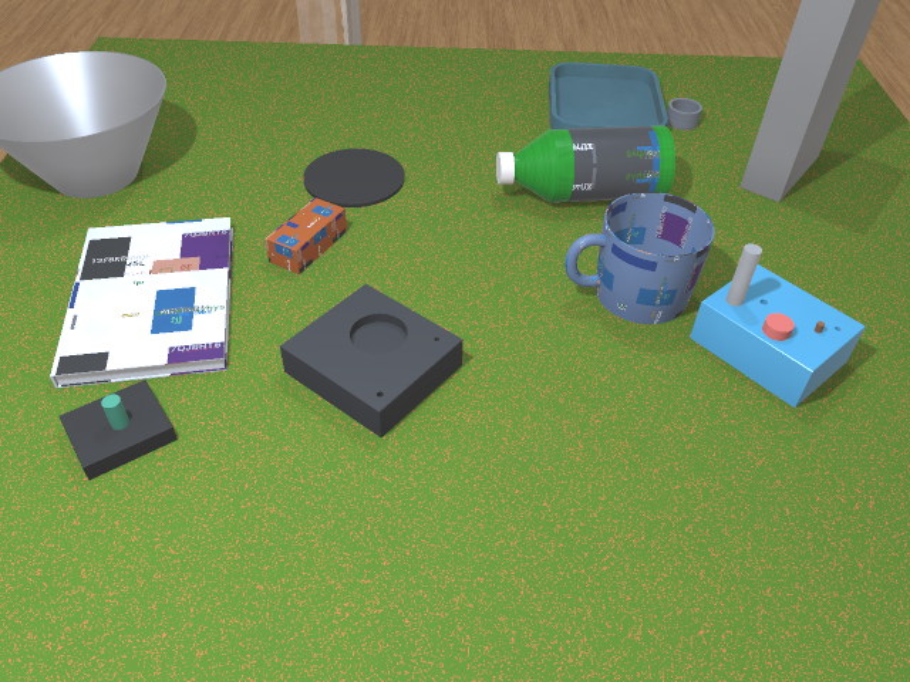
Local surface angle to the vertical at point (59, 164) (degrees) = 28°
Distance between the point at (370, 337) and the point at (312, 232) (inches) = 5 inches
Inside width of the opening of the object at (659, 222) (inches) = 3 inches
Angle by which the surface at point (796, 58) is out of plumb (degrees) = 0°
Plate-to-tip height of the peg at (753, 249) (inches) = 2 inches
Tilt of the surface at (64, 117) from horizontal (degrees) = 62°
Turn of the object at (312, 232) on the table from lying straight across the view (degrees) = 61°
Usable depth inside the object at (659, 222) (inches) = 3 inches
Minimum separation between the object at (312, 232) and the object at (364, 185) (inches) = 1 inch
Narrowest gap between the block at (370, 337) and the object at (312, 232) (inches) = 3 inches
